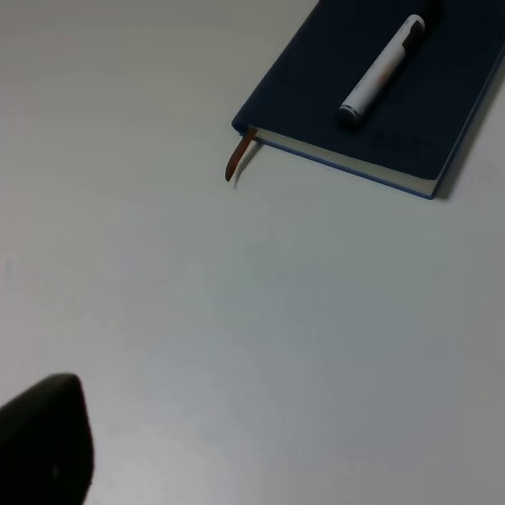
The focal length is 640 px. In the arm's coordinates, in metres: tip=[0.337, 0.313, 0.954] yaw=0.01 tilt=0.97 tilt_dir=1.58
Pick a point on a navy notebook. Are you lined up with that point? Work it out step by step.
Navy notebook: at (404, 146)
Going straight down, the gripper lands: below the picture
Offset right in the picture ~ 0.048 m
Offset up in the picture ~ 0.244 m
Picture right, in the arm's axes = (cos(yaw), sin(yaw)) = (cos(0.01), sin(0.01)) = (1.000, 0.010)
Picture up, in the arm's axes = (-sin(yaw), cos(yaw)) = (-0.010, 1.000)
Move = offset right * picture right + offset up * picture up = 0.048 * (1.000, 0.010) + 0.244 * (-0.010, 1.000) = (0.046, 0.244) m
Goal = tip + move = (0.337, 0.313) + (0.046, 0.244) = (0.383, 0.557) m
Distance to move = sqrt(0.046**2 + 0.244**2) = 0.248 m
Lined up (within 0.02 m)? 0.248 >= 0.02, so no
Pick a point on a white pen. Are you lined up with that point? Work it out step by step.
White pen: at (409, 36)
Going straight down, the gripper lands: below the picture
Offset right in the picture ~ 0.057 m
Offset up in the picture ~ 0.334 m
Picture right, in the arm's axes = (cos(yaw), sin(yaw)) = (cos(0.01), sin(0.01)) = (1.000, 0.010)
Picture up, in the arm's axes = (-sin(yaw), cos(yaw)) = (-0.010, 1.000)
Move = offset right * picture right + offset up * picture up = 0.057 * (1.000, 0.010) + 0.334 * (-0.010, 1.000) = (0.054, 0.335) m
Goal = tip + move = (0.337, 0.313) + (0.054, 0.335) = (0.391, 0.648) m
Distance to move = sqrt(0.054**2 + 0.335**2) = 0.339 m
Lined up (within 0.02 m)? 0.339 >= 0.02, so no
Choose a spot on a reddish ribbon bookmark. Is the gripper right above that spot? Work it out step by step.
Reddish ribbon bookmark: at (236, 157)
Going straight down, the gripper lands: below the picture
Offset right in the picture ~ -0.065 m
Offset up in the picture ~ 0.249 m
Picture right, in the arm's axes = (cos(yaw), sin(yaw)) = (cos(0.01), sin(0.01)) = (1.000, 0.010)
Picture up, in the arm's axes = (-sin(yaw), cos(yaw)) = (-0.010, 1.000)
Move = offset right * picture right + offset up * picture up = -0.065 * (1.000, 0.010) + 0.249 * (-0.010, 1.000) = (-0.067, 0.248) m
Goal = tip + move = (0.337, 0.313) + (-0.067, 0.248) = (0.270, 0.561) m
Distance to move = sqrt((-0.067)**2 + 0.248**2) = 0.257 m
Lined up (within 0.02 m)? 0.257 >= 0.02, so no
